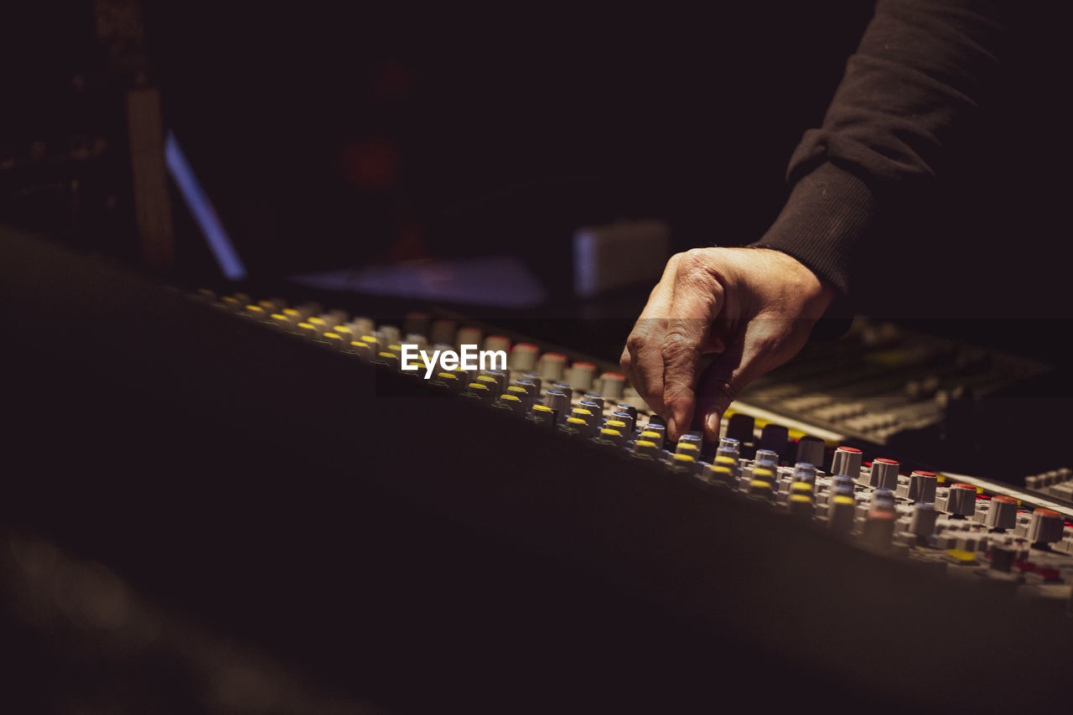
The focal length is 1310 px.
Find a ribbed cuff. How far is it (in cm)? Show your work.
Location: (824, 225)
Endpoints: (828, 313), (831, 163)
Span in pixels = √((831 - 828)² + (313 - 163)²) = 150 px
Physical span ≈ 8.0 cm
Distance = focal length · physical span / span in pixels = 1310 · 8.0 / 150 = 69.9 cm
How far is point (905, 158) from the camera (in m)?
0.711
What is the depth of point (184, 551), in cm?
65.7
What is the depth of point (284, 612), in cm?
61.4
